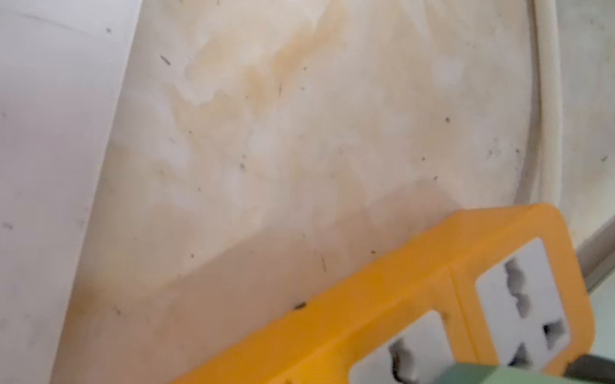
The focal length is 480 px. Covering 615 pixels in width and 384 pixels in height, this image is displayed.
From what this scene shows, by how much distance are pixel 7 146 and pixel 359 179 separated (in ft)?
0.362

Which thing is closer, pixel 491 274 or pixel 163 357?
pixel 163 357

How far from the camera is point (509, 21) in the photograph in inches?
8.97

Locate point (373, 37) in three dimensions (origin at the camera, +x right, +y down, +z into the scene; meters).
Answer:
(0.021, -0.050, 0.181)

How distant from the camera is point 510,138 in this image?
0.220 m

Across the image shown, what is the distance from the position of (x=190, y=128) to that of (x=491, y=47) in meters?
0.139

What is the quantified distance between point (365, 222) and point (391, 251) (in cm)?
1.4

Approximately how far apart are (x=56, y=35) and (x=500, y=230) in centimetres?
13.4

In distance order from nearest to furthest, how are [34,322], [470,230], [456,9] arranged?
[34,322] < [470,230] < [456,9]

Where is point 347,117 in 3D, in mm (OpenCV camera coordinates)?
(12, -23, 170)

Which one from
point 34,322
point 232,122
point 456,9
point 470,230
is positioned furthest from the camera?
point 456,9

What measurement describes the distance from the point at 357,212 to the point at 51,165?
0.100 meters

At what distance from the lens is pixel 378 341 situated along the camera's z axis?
0.414 ft

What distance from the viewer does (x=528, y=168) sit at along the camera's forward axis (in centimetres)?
22.4

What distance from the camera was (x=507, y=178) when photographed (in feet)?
0.706

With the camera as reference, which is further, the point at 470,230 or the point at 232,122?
the point at 470,230

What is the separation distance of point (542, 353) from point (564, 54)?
14.1 centimetres

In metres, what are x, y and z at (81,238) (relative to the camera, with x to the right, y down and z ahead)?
(-0.050, 0.010, 0.100)

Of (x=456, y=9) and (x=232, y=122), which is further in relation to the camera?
(x=456, y=9)

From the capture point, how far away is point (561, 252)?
0.173m

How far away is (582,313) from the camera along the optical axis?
176 millimetres

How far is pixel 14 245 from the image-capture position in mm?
91

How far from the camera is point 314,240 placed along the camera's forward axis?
0.510 feet
